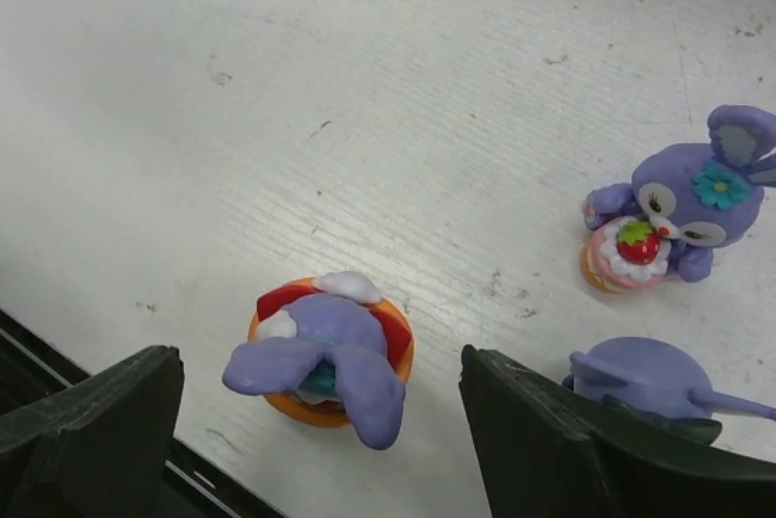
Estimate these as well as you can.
To line up with the cake at [637, 253], the gripper must shift right.
